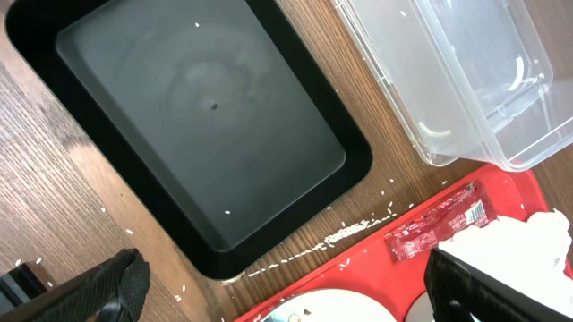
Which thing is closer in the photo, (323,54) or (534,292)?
(323,54)

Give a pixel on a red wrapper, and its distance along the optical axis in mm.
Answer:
[440,227], 311 mm

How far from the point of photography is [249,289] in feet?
0.982

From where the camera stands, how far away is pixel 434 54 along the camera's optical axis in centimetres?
21.3

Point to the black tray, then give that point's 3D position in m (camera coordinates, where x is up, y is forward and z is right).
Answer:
[215, 125], at (0.035, 0.282, -0.070)

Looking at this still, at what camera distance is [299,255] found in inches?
12.04

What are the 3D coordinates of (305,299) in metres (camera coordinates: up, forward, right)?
(-0.144, 0.303, 0.019)

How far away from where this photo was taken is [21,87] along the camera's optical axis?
254 mm

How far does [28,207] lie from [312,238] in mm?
268

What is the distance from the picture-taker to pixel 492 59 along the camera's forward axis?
0.327 meters

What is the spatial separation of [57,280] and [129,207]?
93 millimetres

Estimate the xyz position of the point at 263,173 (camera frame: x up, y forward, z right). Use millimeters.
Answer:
(-11, 293, -24)

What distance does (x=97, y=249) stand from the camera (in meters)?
0.273

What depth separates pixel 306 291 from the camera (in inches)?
12.11

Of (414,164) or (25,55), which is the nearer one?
(25,55)

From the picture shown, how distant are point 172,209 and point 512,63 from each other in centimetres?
40.4

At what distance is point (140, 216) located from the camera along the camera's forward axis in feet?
0.909

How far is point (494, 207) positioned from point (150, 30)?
0.417 metres

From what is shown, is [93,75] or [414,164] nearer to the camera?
[93,75]
